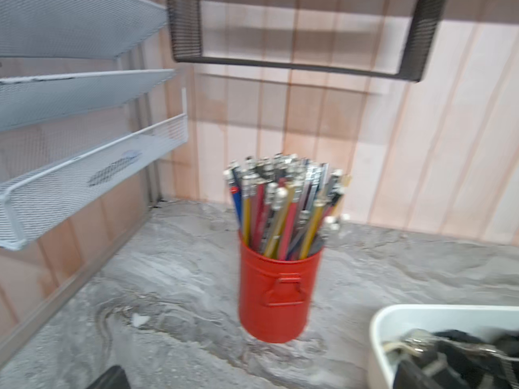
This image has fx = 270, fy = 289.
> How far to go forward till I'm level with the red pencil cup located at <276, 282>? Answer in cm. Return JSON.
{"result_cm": 14.3}
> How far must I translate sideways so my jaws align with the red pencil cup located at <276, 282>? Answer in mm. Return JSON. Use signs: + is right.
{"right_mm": 15}
